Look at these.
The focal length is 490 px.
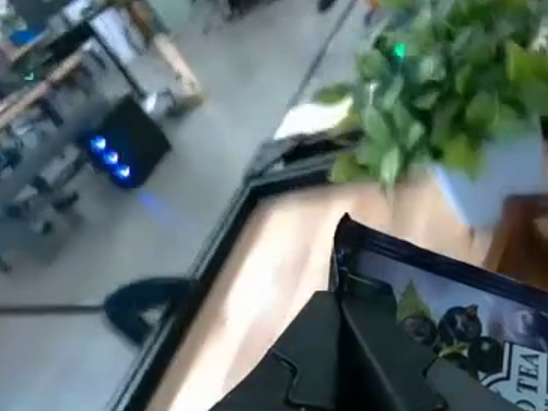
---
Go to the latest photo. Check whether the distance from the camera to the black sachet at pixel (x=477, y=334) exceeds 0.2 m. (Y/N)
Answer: N
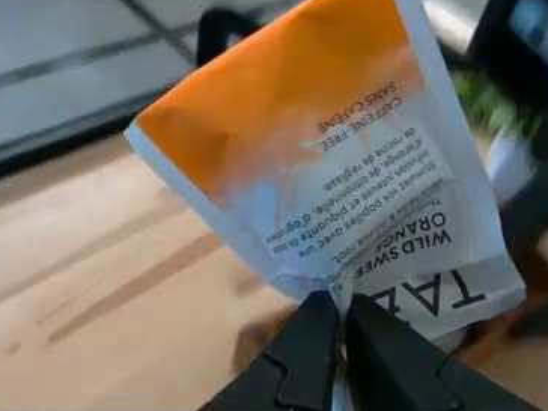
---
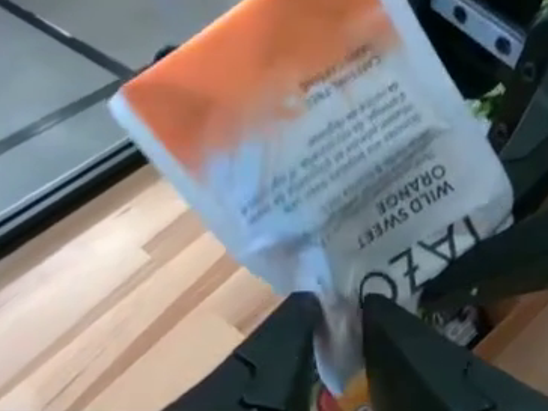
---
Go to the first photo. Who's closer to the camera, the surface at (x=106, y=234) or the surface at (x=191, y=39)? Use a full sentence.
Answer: In the comparison between the surface at (x=106, y=234) and the surface at (x=191, y=39), the closer to the camera is the surface at (x=106, y=234).
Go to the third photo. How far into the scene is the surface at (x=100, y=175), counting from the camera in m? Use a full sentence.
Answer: In camera coordinates, the surface at (x=100, y=175) has a depth of 0.41 m.
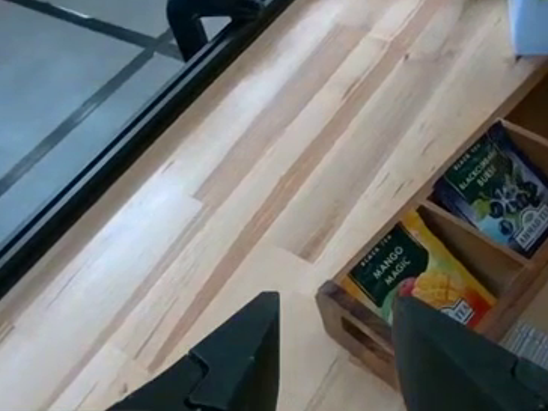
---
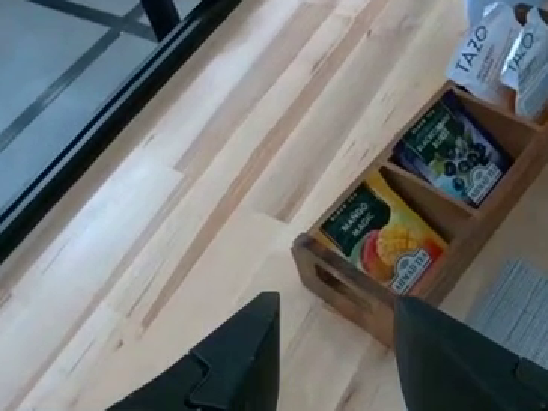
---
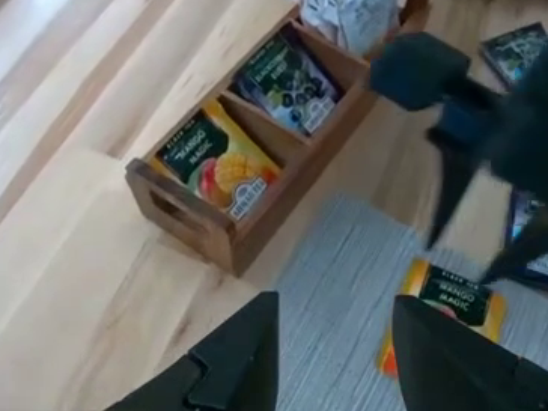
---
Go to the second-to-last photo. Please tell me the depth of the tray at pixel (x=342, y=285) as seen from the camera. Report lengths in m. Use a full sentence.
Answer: The camera is separated from the tray at pixel (x=342, y=285) by 0.27 m.
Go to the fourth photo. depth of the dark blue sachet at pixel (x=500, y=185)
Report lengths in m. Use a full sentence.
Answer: The distance between the lens and the dark blue sachet at pixel (x=500, y=185) is 0.28 m.
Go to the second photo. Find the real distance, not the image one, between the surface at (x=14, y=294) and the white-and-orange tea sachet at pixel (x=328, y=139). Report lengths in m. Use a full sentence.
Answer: The vector from the surface at (x=14, y=294) to the white-and-orange tea sachet at pixel (x=328, y=139) has a length of 0.28 m.
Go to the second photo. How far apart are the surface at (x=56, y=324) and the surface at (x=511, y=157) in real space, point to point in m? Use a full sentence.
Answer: The surface at (x=56, y=324) and the surface at (x=511, y=157) sit about 0.35 m from each other.
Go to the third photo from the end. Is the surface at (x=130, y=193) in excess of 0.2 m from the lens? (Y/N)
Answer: Y
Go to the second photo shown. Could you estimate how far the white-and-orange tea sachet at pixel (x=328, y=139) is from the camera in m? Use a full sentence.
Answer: In camera coordinates, the white-and-orange tea sachet at pixel (x=328, y=139) has a depth of 0.10 m.
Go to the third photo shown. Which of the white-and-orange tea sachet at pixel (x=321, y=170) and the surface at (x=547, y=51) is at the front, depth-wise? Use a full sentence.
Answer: Comparing the white-and-orange tea sachet at pixel (x=321, y=170) with the surface at (x=547, y=51), the nearer to the camera is the white-and-orange tea sachet at pixel (x=321, y=170).
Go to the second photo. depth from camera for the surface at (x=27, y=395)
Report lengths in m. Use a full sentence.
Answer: Looking through the camera, the surface at (x=27, y=395) is about 0.27 m away.
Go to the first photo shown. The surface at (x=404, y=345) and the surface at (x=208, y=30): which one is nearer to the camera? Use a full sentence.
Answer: Comparing the surface at (x=404, y=345) with the surface at (x=208, y=30), the nearer to the camera is the surface at (x=404, y=345).
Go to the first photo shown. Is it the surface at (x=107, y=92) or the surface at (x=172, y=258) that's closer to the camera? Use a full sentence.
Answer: Comparing the surface at (x=107, y=92) with the surface at (x=172, y=258), the nearer to the camera is the surface at (x=172, y=258).
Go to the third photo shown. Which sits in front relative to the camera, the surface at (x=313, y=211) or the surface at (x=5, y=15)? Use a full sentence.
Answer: Of the surface at (x=313, y=211) and the surface at (x=5, y=15), the lower depth value goes to the surface at (x=313, y=211).
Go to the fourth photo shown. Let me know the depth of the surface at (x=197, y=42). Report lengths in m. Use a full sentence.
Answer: The z-distance from the camera to the surface at (x=197, y=42) is 0.51 m.
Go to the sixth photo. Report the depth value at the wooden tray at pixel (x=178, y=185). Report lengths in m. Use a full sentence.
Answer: The distance from the camera to the wooden tray at pixel (x=178, y=185) is 0.27 m.
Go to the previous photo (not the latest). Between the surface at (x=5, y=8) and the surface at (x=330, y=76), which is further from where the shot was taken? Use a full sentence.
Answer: Between the surface at (x=330, y=76) and the surface at (x=5, y=8), the greater distance from the camera belongs to the surface at (x=5, y=8).
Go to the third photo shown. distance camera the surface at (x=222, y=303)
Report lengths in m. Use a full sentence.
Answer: By my estimate, the surface at (x=222, y=303) is 0.34 m from the camera.
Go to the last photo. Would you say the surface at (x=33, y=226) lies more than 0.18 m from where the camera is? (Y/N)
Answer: Y
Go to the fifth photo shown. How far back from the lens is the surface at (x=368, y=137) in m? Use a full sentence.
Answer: From where the picture was taken, the surface at (x=368, y=137) is about 0.38 m away.
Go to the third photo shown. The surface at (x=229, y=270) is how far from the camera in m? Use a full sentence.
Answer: The range from the camera to the surface at (x=229, y=270) is 0.36 m.
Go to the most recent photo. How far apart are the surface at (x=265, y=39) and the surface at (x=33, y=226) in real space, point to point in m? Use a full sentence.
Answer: Measured point to point, the surface at (x=265, y=39) and the surface at (x=33, y=226) are 0.19 m apart.
